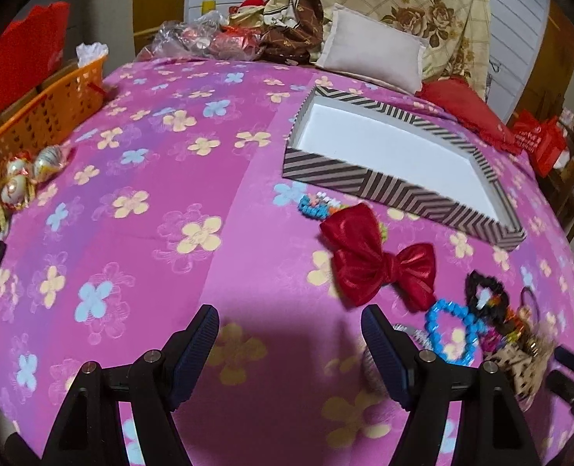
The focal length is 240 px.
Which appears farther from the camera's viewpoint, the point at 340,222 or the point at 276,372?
the point at 340,222

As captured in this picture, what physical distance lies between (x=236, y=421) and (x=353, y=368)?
3.24 inches

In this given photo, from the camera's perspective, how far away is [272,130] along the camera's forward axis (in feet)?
0.97

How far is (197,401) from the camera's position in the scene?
0.11 m

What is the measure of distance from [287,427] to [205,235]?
0.500ft

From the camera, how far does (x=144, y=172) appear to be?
8.87 inches

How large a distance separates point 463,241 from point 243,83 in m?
0.47

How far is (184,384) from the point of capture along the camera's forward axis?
0.212 ft

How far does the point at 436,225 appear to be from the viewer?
227mm

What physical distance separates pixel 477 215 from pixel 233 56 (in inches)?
31.78

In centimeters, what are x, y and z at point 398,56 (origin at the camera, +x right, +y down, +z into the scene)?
(41.2, -67.6, 64.3)

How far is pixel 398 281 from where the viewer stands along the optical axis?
163mm

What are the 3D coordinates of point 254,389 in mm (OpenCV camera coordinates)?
(-20, 94, 121)

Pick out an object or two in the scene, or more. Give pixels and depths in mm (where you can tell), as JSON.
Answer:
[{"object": "orange basket", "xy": [57, 105]}, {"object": "striped box", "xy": [367, 183], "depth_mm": 214}, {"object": "blue bracelet", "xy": [432, 326]}, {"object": "red bow", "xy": [375, 264], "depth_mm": 164}]

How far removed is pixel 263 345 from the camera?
0.14 metres

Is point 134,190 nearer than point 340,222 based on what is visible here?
No

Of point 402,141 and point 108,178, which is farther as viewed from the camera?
point 402,141

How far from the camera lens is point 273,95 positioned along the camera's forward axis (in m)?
0.34
